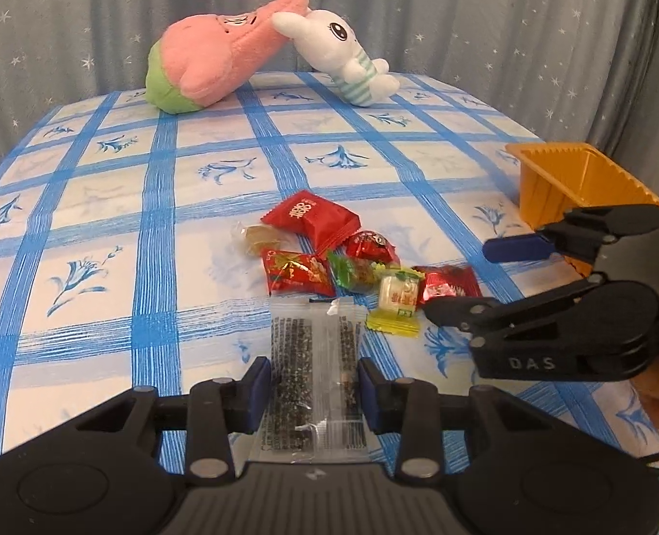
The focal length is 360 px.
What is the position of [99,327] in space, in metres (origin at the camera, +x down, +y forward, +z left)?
(0.035, 0.180, 0.135)

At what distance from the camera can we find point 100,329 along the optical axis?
179mm

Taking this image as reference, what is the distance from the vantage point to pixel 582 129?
916mm

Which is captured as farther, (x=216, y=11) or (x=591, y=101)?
(x=591, y=101)

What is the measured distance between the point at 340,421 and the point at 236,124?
0.36 meters

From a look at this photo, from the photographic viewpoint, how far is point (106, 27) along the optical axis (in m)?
0.45

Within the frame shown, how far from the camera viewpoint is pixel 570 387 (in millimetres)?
183

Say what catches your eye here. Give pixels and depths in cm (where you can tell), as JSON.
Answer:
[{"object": "pink plush", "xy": [214, 64], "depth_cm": 34.6}, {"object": "white bunny", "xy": [344, 54], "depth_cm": 39.6}, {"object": "clear sesame-stick packet", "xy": [313, 358]}]

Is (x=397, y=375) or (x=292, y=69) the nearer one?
(x=397, y=375)

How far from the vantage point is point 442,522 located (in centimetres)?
4.5

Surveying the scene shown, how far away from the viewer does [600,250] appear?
0.514 feet

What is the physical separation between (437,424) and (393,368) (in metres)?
0.12

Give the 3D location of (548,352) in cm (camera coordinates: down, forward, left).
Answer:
(3.2, 12.0, -8.6)

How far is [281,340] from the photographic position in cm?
15.0

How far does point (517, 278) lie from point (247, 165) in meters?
0.25

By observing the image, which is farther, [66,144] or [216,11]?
[216,11]

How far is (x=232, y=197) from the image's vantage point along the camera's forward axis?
0.919ft

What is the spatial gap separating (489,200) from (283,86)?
14.49 inches
